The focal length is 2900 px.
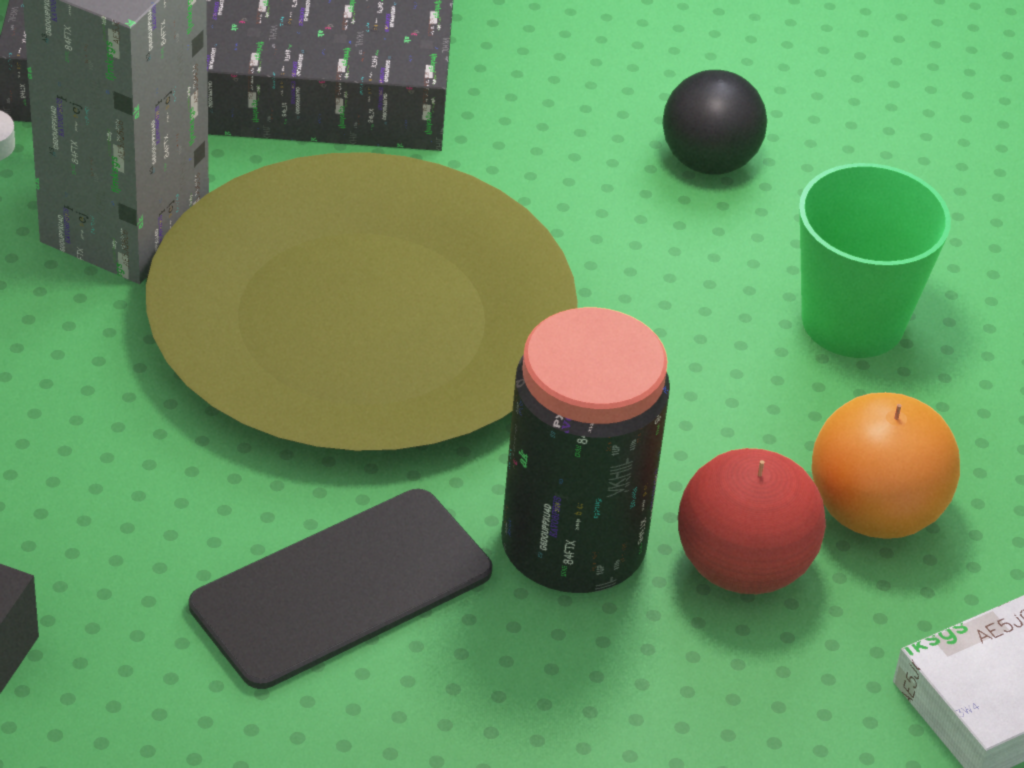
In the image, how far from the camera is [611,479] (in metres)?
1.54

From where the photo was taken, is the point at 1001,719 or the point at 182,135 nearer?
the point at 1001,719

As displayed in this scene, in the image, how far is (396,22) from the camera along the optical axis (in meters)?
1.87

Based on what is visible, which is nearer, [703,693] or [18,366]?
[703,693]

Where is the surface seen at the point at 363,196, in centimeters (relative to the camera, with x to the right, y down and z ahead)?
(-9.3, -11.7, 180.9)

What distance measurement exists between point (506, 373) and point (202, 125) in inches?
9.50

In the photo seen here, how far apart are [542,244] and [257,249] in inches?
6.87

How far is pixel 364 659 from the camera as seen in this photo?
156.5cm

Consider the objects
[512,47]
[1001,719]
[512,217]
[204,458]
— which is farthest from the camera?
[512,47]

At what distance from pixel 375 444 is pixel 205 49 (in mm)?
263

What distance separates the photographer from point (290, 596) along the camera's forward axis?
1.58 meters

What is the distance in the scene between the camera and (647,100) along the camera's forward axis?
1912 mm

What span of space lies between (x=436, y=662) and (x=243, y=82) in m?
0.45

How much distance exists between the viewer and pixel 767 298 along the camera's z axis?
5.858ft

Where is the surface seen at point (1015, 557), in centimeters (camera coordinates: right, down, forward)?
(28.6, 9.8, 164.7)

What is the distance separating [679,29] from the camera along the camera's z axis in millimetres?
1968

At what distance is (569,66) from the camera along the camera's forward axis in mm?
1932

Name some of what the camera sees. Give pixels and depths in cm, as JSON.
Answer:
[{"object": "jar", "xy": [584, 449], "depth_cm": 151.8}, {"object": "ball", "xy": [714, 121], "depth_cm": 181.6}]
